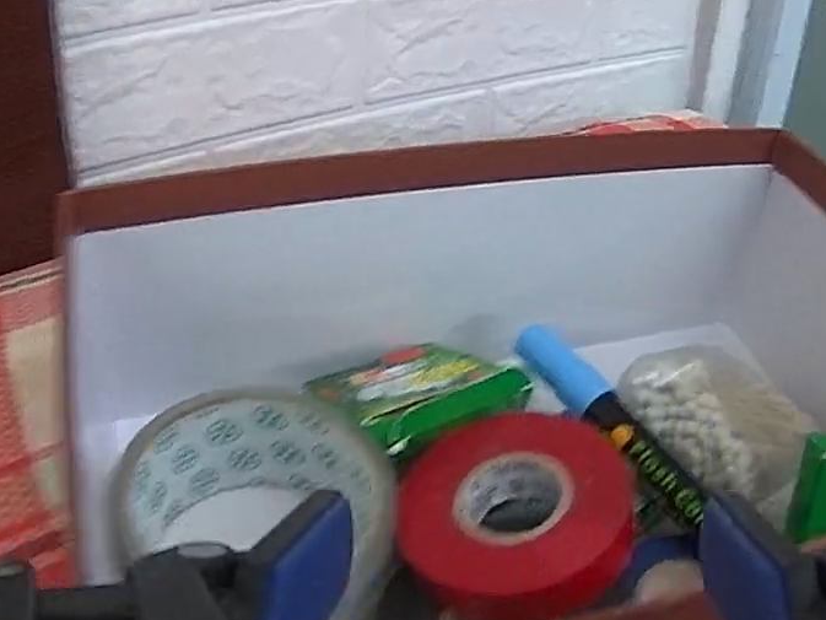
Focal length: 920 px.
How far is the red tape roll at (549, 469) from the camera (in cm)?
26.3
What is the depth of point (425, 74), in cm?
53.2
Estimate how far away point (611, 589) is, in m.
0.254
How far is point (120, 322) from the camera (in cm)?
28.3
